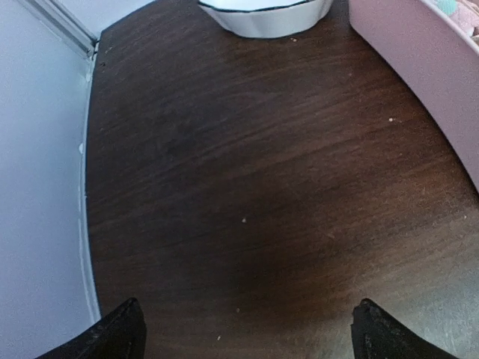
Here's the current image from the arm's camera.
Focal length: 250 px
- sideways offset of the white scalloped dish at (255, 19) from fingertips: 5 mm right
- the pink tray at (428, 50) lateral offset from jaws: 109 mm right
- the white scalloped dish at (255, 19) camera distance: 173 mm
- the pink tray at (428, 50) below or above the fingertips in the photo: above
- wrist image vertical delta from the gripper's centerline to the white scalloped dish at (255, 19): 139 mm up
